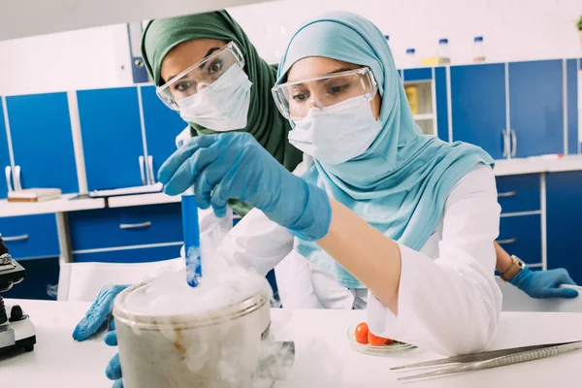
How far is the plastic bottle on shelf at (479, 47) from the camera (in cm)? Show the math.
Edge pixels: (479, 35), (479, 63)
True size ≈ 20.1 cm
Apparent size = 63 - 35 = 28 px
Focal length ≈ 480 px
Depth = focal length · true size / apparent size = 480 · 20.1 / 28 = 344.6 cm
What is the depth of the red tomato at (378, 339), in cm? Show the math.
Edge pixels: (367, 333), (391, 342)
True size ≈ 4.0 cm
Apparent size = √((391 - 367)² + (342 - 333)²) = 26 px
Depth = focal length · true size / apparent size = 480 · 4.0 / 26 = 73.8 cm
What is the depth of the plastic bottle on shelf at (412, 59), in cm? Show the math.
Edge pixels: (411, 47), (411, 67)
True size ≈ 15.1 cm
Apparent size = 67 - 47 = 20 px
Depth = focal length · true size / apparent size = 480 · 15.1 / 20 = 362.4 cm
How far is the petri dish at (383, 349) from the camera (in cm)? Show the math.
Edge pixels: (349, 328), (415, 349)
True size ≈ 11.0 cm
Apparent size = √((415 - 349)² + (349 - 328)²) = 69 px
Depth = focal length · true size / apparent size = 480 · 11.0 / 69 = 76.5 cm
